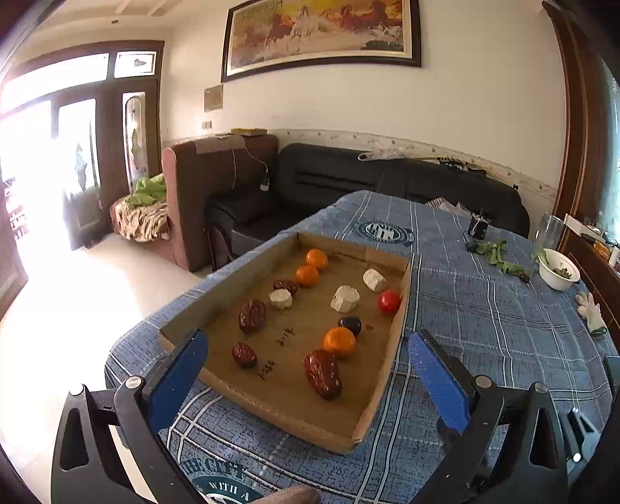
[request] please estimate depth for the spot at column 290, row 349
[reply] 0.24 m
[request] The spot at column 367, row 85 from the spot at column 367, row 321, distance?
[reply] 1.78 m
[request] please estimate depth for the spot at column 117, row 195
[reply] 2.27 m
[request] how far is it the spot at column 336, row 61 to the spot at column 426, row 201
[reply] 1.27 m
[request] What distance is there between the spot at column 243, row 197 and the spot at column 290, row 349?
[reply] 1.44 m
